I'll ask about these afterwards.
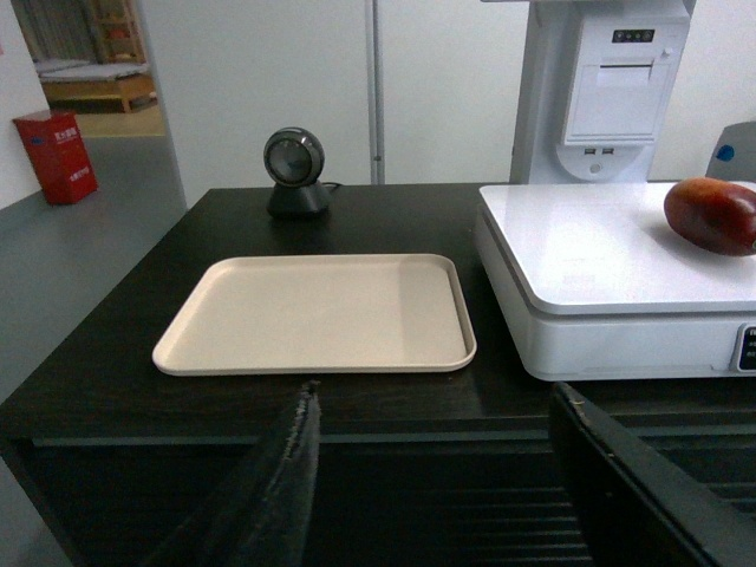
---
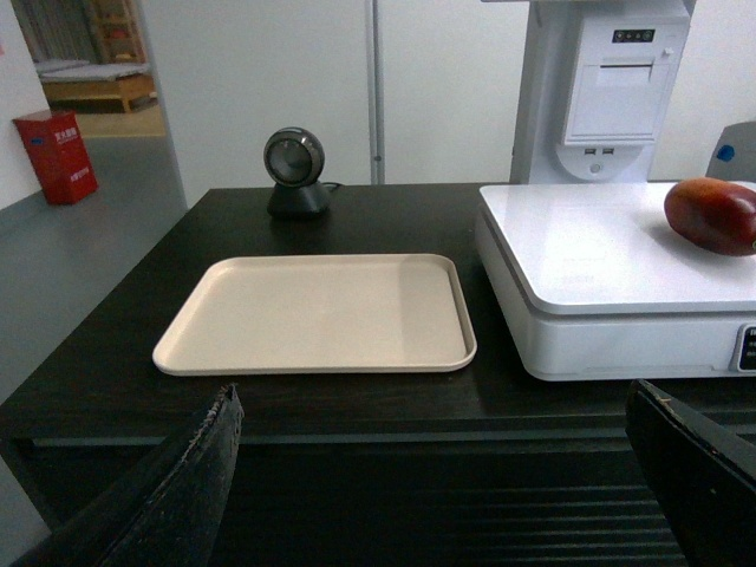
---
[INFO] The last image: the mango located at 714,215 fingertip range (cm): 41
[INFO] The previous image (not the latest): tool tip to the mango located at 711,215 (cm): 41
